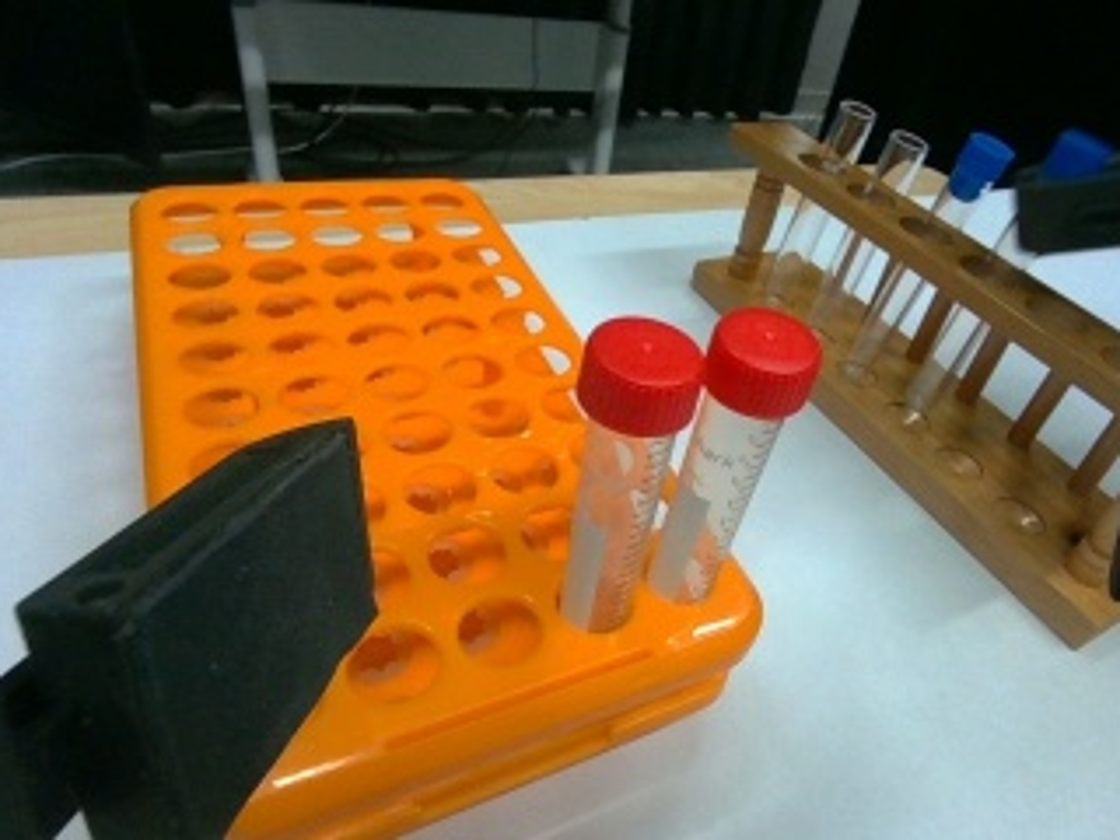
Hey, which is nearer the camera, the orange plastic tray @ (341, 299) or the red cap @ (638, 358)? That's the red cap.
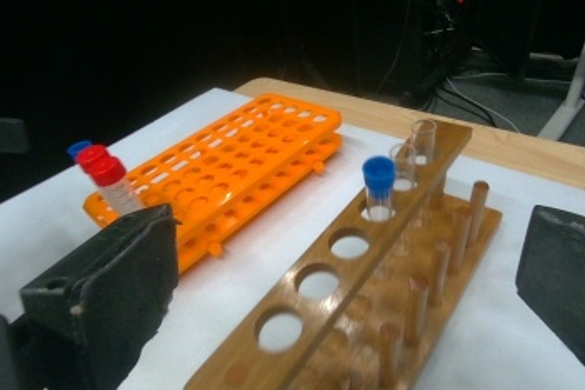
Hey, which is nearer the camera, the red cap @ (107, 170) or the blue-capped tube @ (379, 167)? That's the blue-capped tube.
